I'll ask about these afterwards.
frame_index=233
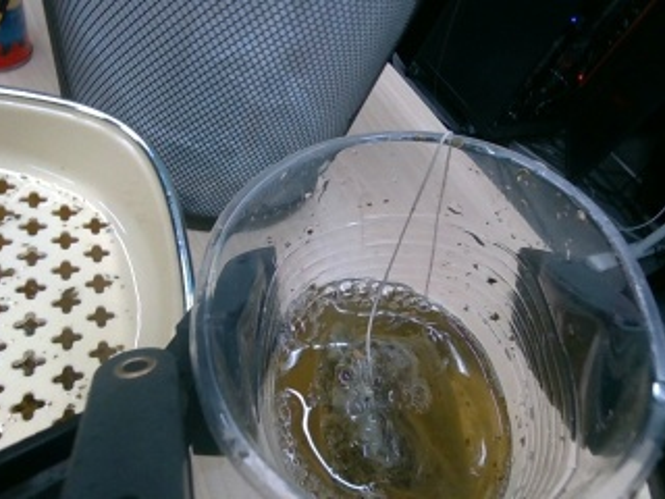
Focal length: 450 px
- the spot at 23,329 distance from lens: 0.139 m
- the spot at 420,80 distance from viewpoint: 1.831 m
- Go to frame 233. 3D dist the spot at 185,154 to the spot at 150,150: 0.115 m
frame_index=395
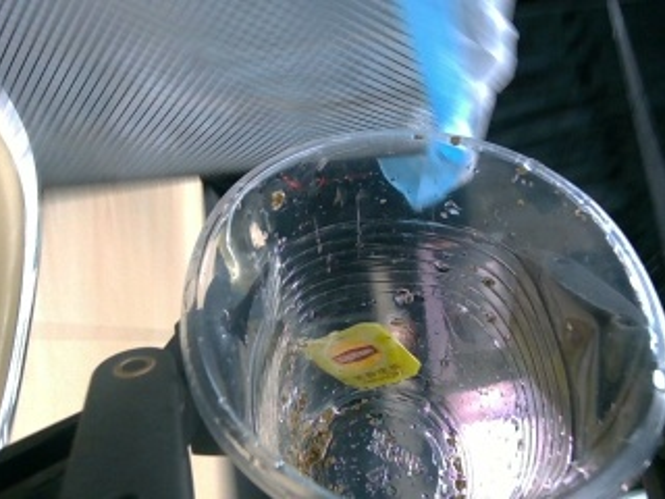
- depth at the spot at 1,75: 0.200 m
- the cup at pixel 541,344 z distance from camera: 0.108 m
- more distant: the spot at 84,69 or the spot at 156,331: The spot at 156,331
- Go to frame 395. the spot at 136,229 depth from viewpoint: 0.412 m
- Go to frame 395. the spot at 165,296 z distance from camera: 0.439 m
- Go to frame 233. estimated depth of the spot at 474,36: 1.605 m
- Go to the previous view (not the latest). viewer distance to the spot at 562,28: 1.443 m
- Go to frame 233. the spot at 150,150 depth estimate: 0.165 m
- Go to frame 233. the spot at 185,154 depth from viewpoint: 0.275 m
